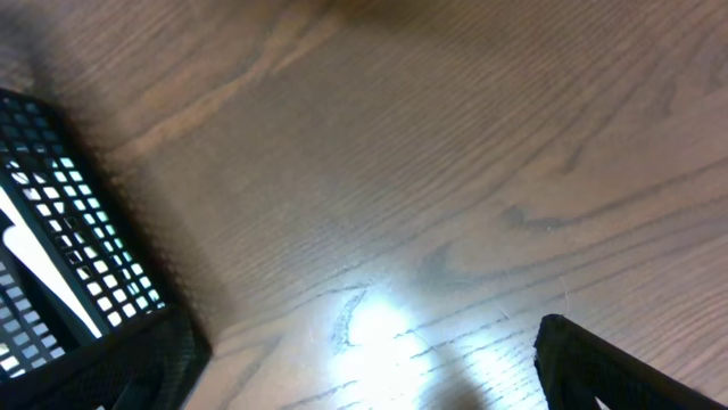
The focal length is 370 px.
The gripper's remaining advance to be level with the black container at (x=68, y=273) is 4.6 inches.
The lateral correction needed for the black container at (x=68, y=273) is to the left.
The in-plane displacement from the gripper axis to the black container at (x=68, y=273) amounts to 7.2 inches left and 2.5 inches down.
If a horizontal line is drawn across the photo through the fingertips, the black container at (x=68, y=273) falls above it.
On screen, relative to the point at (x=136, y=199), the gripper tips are lower.
